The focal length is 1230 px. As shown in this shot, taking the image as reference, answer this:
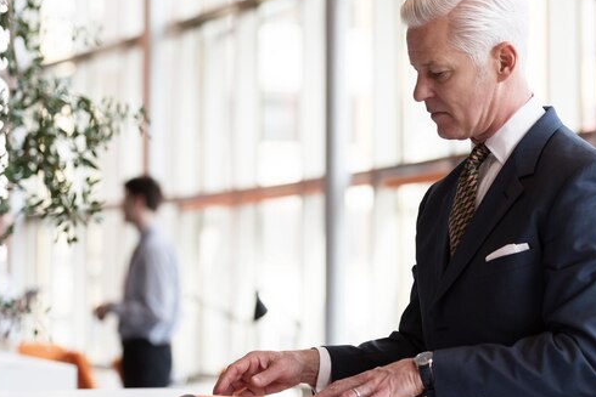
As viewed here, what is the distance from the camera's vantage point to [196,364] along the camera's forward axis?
35.5 ft

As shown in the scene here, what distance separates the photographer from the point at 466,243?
2.04 metres

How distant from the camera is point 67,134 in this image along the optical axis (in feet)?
14.8

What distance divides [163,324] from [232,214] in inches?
124

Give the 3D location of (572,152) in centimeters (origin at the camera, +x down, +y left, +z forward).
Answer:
(-8, -45, 200)

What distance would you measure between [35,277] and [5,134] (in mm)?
10214

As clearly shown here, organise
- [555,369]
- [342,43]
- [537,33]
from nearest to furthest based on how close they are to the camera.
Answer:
[555,369]
[537,33]
[342,43]

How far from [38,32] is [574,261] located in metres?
3.22

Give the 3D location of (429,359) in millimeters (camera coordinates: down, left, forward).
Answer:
(248, -202, 1879)

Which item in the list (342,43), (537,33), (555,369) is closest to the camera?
(555,369)

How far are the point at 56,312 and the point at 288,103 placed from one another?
200 inches

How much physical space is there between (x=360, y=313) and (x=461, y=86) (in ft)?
21.8

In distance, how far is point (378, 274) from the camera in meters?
8.43

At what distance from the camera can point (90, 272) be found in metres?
13.0

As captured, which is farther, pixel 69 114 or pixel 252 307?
pixel 252 307

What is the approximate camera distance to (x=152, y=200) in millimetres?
7500

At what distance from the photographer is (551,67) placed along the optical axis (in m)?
6.83

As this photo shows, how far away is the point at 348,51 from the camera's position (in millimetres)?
8742

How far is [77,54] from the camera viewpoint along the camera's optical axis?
44.5ft

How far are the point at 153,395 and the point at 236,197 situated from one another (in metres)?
7.70

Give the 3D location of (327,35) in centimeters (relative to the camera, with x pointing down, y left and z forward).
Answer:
(-117, -21, 875)

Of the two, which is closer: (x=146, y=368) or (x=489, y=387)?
(x=489, y=387)

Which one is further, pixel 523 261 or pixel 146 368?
pixel 146 368
